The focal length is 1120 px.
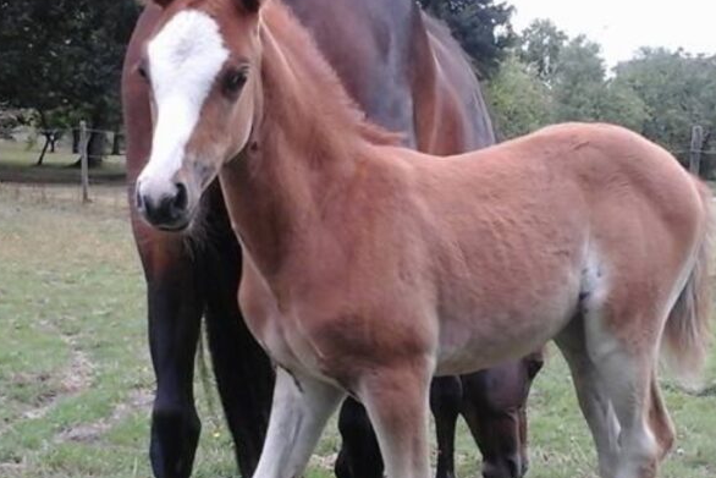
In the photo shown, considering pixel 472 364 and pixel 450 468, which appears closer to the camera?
pixel 472 364

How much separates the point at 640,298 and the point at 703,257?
0.44 m

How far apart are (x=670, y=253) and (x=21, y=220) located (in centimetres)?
1235

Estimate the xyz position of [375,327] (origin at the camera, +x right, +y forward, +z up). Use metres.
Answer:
(0.04, 2.52, -0.20)

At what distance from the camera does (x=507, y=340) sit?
2.88 metres

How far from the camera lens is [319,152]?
105 inches

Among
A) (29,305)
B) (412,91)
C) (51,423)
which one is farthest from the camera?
(29,305)

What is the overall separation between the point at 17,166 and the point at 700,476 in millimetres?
27058

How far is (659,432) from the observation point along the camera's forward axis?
320cm

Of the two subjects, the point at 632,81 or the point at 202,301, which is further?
the point at 632,81

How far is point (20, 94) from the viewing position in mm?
23979

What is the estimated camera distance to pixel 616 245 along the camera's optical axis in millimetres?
3011

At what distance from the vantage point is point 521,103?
93.9 ft

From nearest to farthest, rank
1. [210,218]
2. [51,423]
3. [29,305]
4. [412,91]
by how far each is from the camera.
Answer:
[210,218], [412,91], [51,423], [29,305]

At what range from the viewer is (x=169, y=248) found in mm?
3186

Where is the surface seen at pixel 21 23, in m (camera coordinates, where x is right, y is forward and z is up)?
(-6.47, 22.05, 4.13)

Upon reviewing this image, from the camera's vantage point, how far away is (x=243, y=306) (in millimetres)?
2756

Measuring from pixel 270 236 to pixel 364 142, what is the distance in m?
0.39

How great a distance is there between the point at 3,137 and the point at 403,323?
35957 millimetres

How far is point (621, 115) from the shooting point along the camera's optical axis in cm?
2718

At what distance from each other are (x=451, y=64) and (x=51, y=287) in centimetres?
596

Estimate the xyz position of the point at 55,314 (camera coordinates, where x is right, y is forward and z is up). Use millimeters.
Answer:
(-2242, 8402, -564)
